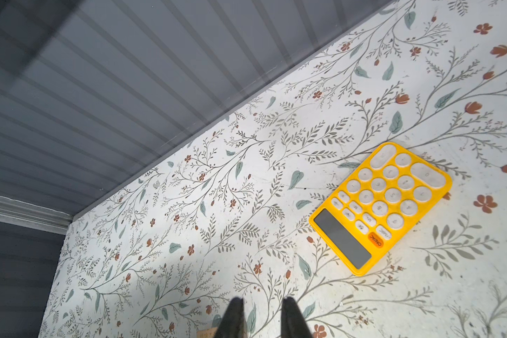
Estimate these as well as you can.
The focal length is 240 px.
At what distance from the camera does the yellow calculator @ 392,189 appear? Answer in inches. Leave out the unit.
10.4
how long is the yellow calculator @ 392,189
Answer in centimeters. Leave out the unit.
13.8
